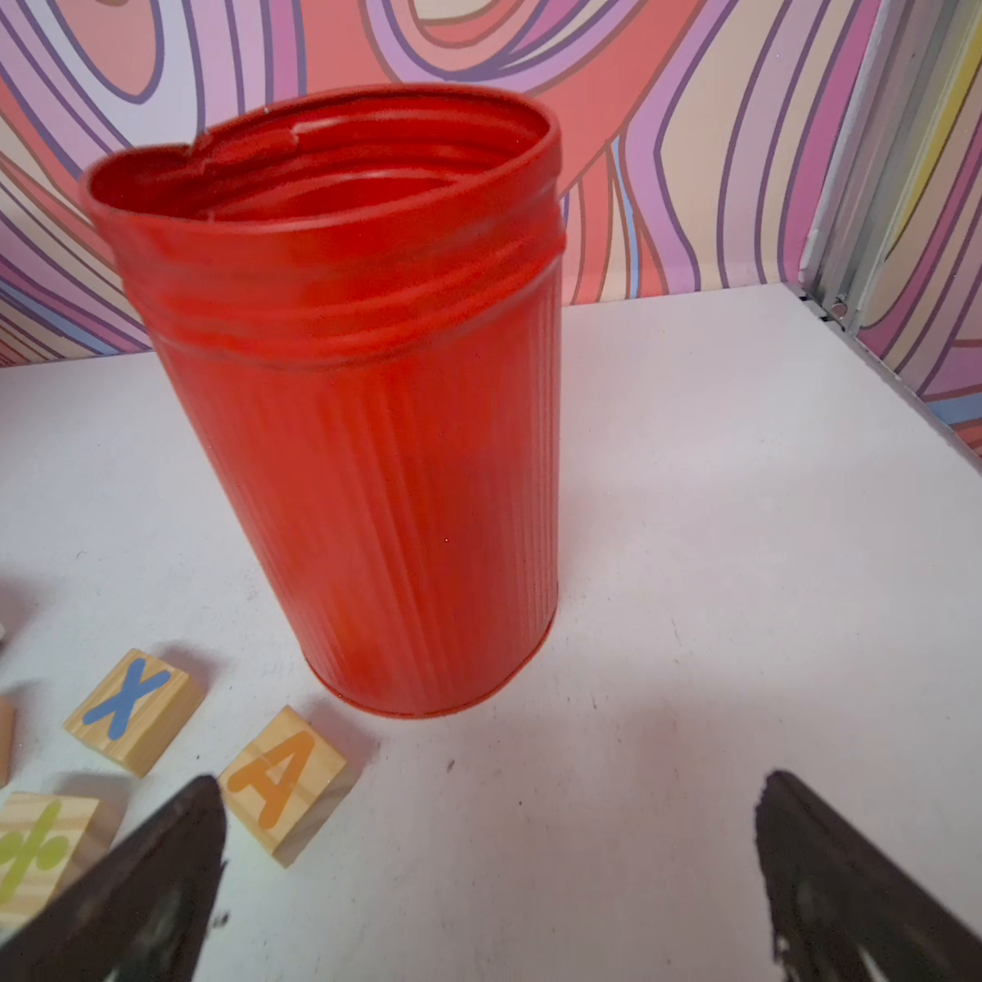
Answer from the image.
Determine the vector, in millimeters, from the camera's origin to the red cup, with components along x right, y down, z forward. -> (-26, -38, 92)
